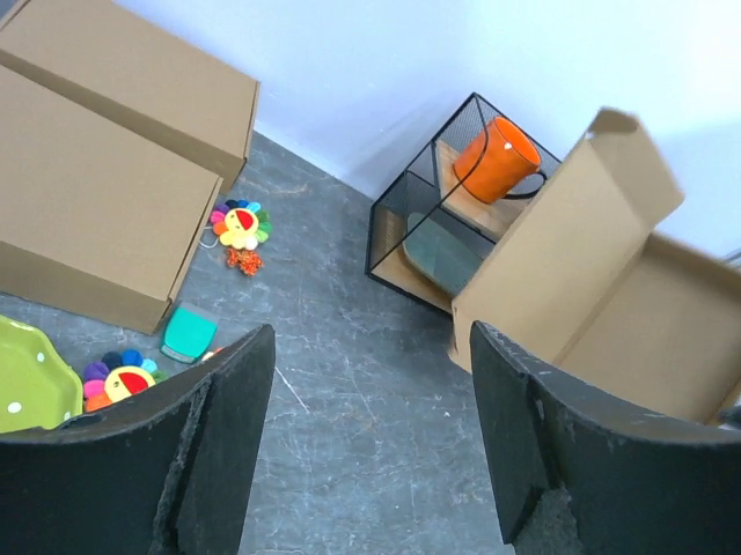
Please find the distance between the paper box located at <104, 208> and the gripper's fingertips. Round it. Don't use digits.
Fourteen inches
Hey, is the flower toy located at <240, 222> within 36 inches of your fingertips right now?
Yes
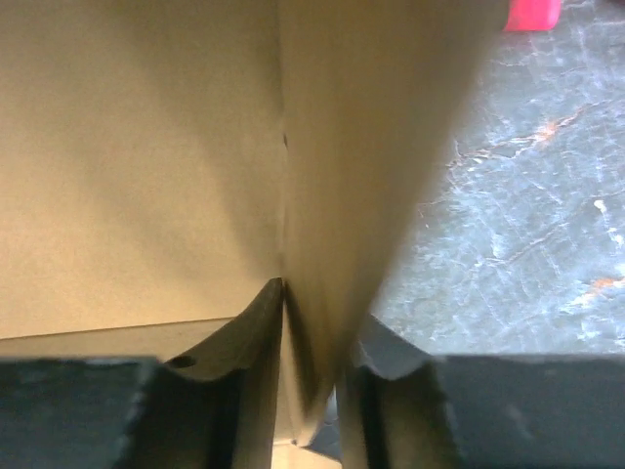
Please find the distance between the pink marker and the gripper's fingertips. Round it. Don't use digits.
Eight inches
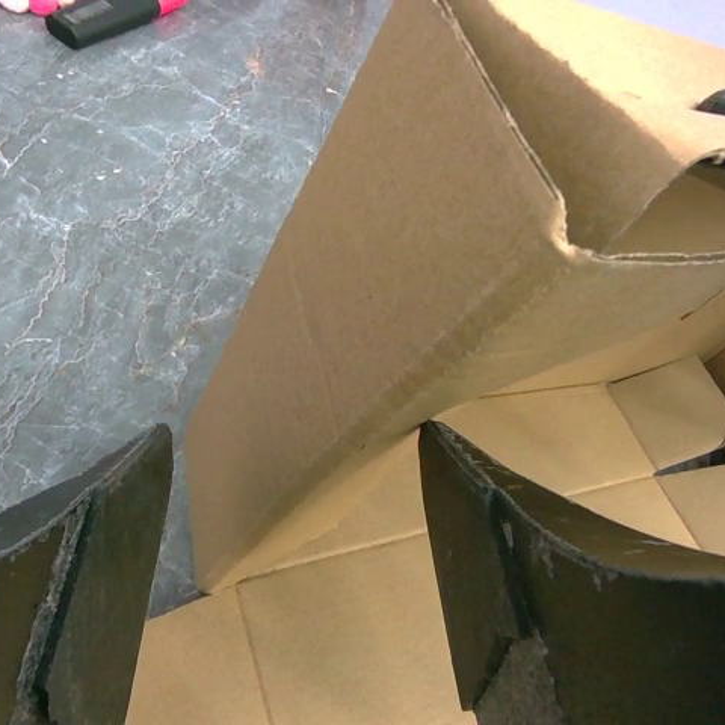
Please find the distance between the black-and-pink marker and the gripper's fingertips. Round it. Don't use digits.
Twelve inches
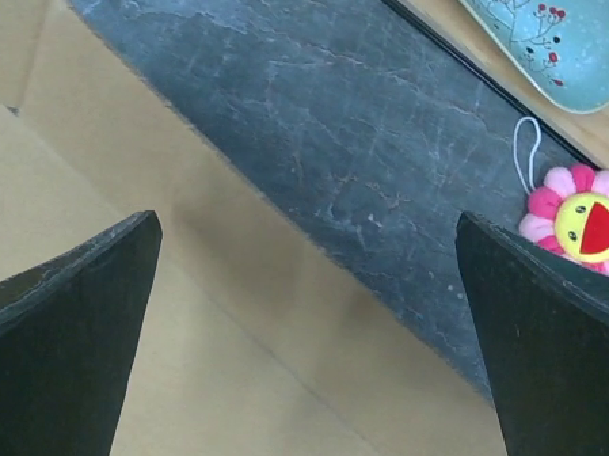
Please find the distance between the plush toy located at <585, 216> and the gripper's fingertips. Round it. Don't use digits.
Eight inches
